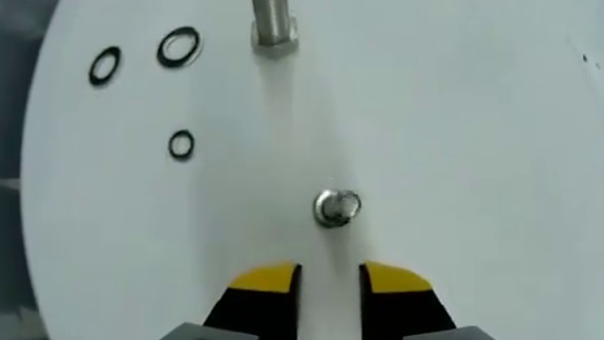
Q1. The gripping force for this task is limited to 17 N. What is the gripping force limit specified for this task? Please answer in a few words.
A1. 17 N

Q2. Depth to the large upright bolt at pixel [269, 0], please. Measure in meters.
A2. 0.125 metres

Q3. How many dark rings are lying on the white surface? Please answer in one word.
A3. Three

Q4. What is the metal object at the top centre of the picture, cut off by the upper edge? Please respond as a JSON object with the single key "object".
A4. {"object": "bolt"}

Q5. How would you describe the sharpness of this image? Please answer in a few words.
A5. Slightly soft and blurry

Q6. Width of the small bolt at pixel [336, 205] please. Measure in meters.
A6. 0.025 metres

